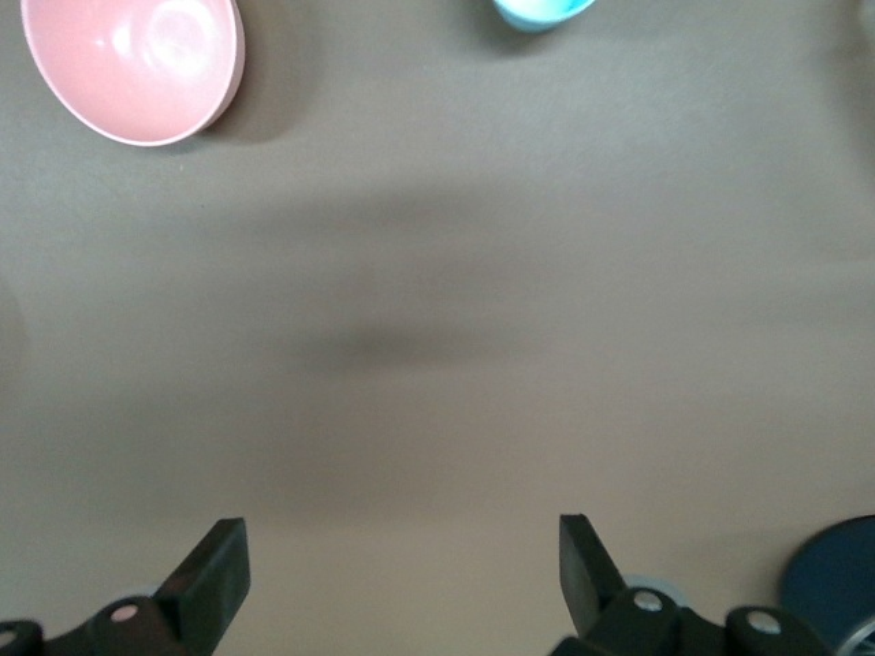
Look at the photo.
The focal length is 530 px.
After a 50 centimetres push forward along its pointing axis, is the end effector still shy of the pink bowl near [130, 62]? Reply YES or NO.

NO

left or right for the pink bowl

Left

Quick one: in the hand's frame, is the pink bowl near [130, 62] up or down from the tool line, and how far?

Up 22.1 centimetres

